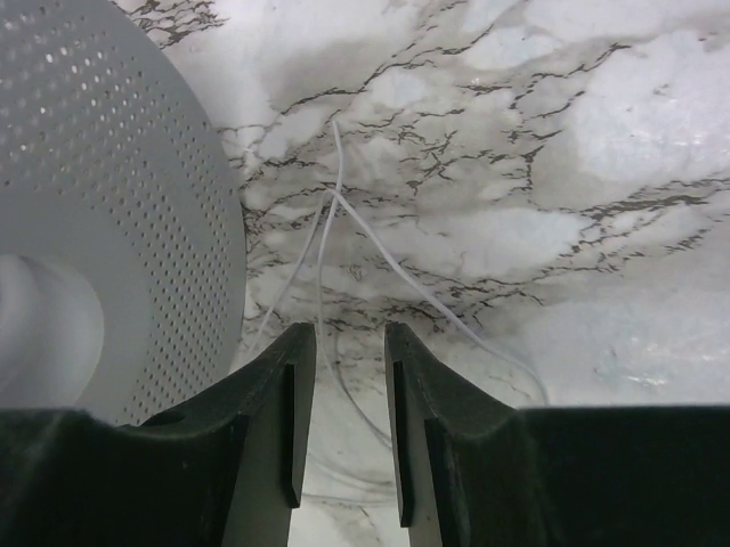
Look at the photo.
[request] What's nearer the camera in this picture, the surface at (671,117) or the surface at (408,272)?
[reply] The surface at (671,117) is closer.
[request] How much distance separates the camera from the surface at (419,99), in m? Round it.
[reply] About 0.16 m from the camera.
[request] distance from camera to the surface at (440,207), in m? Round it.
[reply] I'd estimate 0.17 m.
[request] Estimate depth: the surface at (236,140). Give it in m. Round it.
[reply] I'd estimate 0.19 m.
